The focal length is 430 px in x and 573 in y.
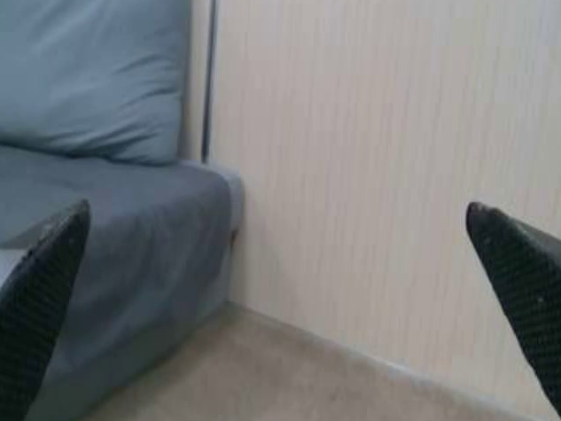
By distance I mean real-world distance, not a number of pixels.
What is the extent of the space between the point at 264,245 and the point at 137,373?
16.85 inches

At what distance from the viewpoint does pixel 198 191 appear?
1.000 m

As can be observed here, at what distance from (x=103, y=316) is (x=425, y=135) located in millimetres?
720

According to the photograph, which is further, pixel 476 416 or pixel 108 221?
pixel 476 416

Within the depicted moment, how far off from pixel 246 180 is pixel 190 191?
0.241m

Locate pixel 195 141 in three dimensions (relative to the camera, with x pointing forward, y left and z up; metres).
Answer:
(1.227, 0.245, 0.149)

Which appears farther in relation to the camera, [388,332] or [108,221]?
[388,332]

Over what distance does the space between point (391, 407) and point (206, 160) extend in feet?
2.203

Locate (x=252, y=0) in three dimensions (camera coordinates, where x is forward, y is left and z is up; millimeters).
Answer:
(1106, 74, 406)

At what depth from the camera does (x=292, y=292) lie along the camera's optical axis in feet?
3.840

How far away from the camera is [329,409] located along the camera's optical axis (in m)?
0.917

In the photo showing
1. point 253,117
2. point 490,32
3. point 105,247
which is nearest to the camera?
point 105,247

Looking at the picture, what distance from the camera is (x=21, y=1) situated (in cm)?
109.0

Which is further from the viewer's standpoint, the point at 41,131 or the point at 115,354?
the point at 41,131

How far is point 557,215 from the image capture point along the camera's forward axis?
2.949 ft

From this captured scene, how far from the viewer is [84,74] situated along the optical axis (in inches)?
42.00

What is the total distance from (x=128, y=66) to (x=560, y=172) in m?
0.986

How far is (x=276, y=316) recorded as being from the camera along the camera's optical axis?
1.202 meters

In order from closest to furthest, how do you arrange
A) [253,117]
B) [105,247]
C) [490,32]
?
[105,247] → [490,32] → [253,117]

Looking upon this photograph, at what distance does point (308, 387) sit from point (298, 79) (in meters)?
0.549

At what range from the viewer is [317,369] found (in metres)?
1.033

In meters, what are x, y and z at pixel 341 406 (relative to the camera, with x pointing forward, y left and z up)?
(0.930, -0.126, -0.307)

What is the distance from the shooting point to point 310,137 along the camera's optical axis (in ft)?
3.577
